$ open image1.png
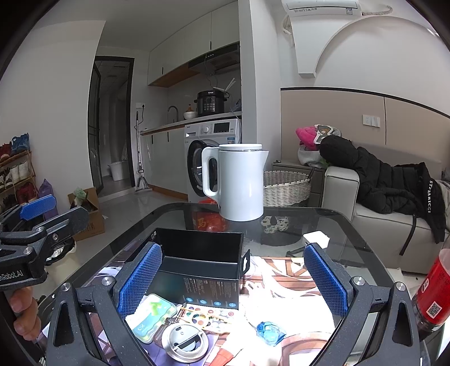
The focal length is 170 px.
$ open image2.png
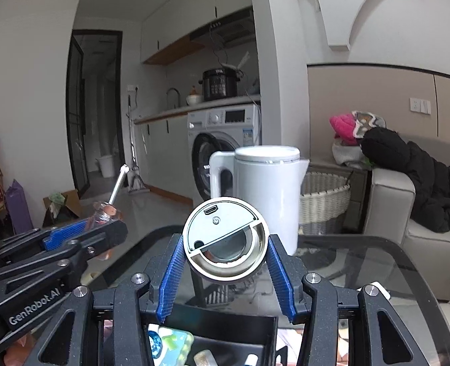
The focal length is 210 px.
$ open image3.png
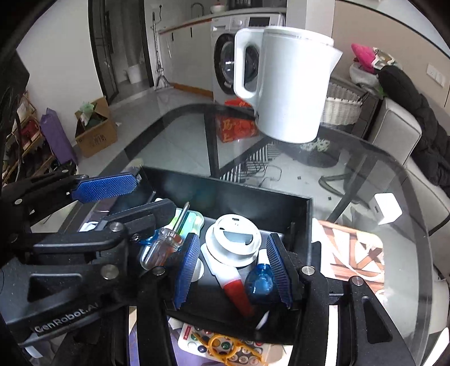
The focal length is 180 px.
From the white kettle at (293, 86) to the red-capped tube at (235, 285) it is 302 mm.
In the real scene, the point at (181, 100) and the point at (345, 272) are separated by 1905 mm, point to point.
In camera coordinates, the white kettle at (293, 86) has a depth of 249 mm.
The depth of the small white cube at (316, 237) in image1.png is 349 mm.
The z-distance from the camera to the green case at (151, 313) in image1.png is 180 mm.
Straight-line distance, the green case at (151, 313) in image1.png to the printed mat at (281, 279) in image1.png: 225 mm.
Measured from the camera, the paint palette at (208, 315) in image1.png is 192 mm away.
